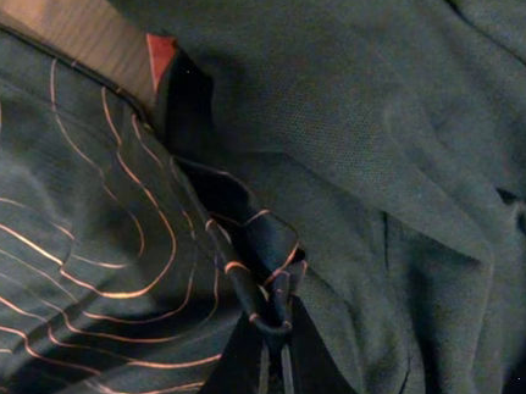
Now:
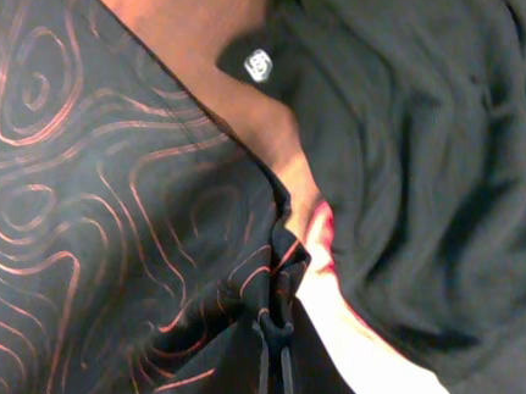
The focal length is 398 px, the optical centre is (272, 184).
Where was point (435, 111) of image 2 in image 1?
[468, 274]
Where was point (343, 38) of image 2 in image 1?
[302, 172]
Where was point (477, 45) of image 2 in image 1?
[502, 143]
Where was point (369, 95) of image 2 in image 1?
[357, 259]
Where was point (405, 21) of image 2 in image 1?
[406, 142]
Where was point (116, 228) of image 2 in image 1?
out of view
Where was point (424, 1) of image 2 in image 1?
[412, 80]
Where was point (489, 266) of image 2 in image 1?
out of view
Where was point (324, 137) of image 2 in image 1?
hidden
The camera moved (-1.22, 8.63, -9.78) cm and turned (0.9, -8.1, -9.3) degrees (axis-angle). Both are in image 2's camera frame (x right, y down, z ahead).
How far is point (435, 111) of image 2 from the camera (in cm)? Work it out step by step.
Match in image 1: (468, 274)
Lens distortion: small
With the camera's turn undone = (468, 274) rotated by (-0.9, 8.1, 9.3) degrees = (525, 326)
Parallax in y = 326 - 111 = 215 px
Pixels from centre = 326 - 184 = 142 px
Depth = (focal length × move down - pixels from centre × move ahead) / parallax = (398 × 8.63 - 142 × (-9.78)) / 215 = (3434.74 - (-1388.76)) / 215 = 4823.5 / 215 = 22.4 cm
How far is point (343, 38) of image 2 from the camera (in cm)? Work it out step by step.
Match in image 1: (302, 172)
Lens distortion: small
With the camera's turn undone = (302, 172) rotated by (-0.9, 8.1, 9.3) degrees = (360, 188)
Parallax in y = 188 - 38 = 150 px
Pixels from centre = 188 - 184 = 4 px
Depth = (focal length × move down - pixels from centre × move ahead) / parallax = (398 × 8.63 - 4 × (-9.78)) / 150 = (3434.74 - (-39.12)) / 150 = 3473.86 / 150 = 23.2 cm
